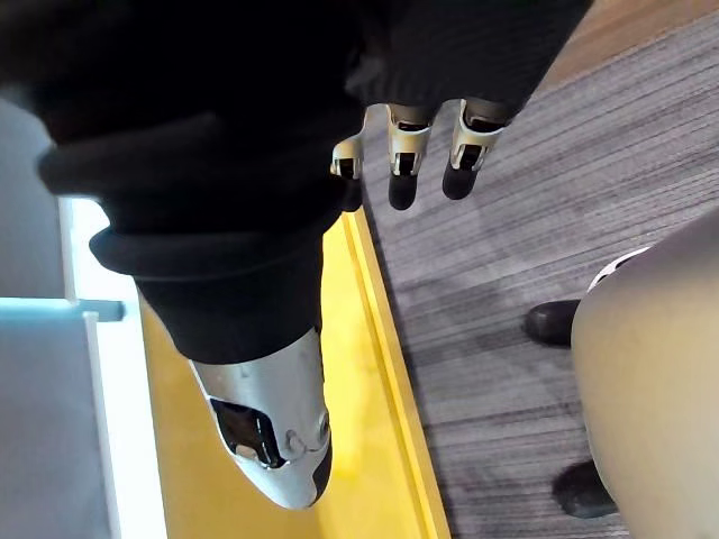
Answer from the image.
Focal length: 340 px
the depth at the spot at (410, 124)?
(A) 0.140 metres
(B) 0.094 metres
A

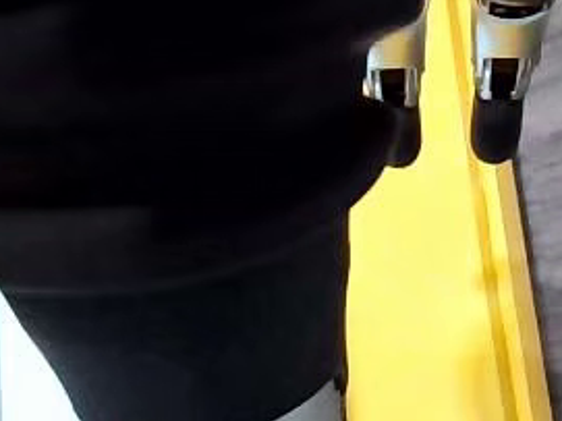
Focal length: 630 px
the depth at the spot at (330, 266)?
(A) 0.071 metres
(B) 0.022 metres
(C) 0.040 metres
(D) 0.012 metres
A

